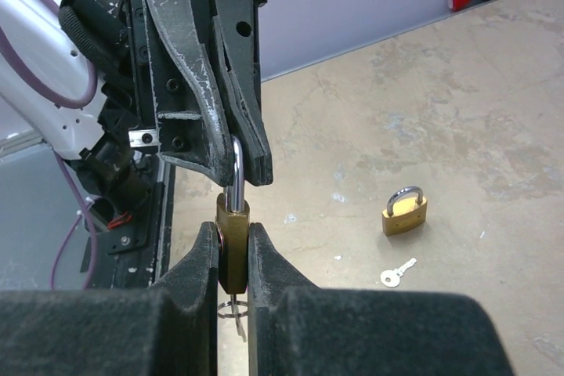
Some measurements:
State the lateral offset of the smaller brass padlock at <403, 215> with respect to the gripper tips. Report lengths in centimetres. right: 18.0
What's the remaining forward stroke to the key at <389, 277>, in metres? 0.076
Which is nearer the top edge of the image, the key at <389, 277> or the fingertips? the fingertips
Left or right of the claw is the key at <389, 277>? right
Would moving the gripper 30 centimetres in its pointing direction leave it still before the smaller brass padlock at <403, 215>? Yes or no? no
